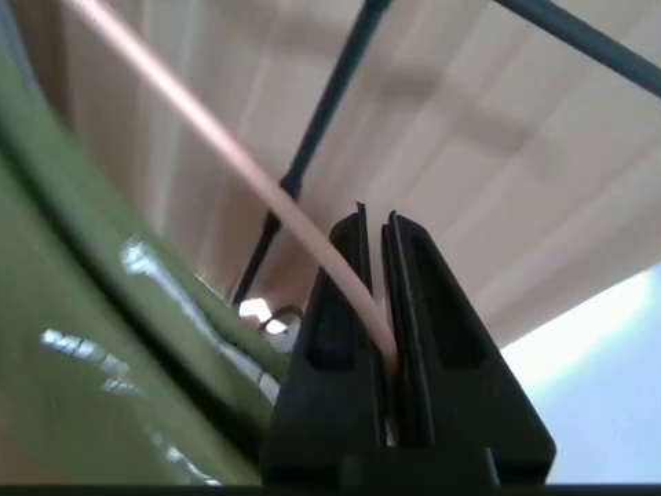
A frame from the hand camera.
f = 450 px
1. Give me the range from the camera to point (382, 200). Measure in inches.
Approximately 38.0 inches.
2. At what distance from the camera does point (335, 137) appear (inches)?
Approximately 32.2 inches.
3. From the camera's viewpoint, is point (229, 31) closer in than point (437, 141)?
Yes.
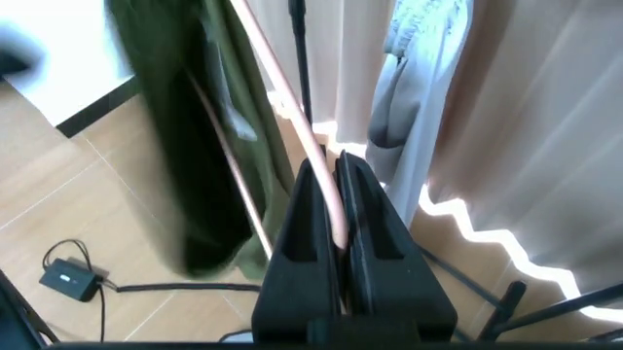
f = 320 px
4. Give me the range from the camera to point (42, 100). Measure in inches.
Approximately 62.9 inches.
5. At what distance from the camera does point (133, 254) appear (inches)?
Approximately 49.7 inches.
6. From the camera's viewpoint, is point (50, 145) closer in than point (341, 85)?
No.
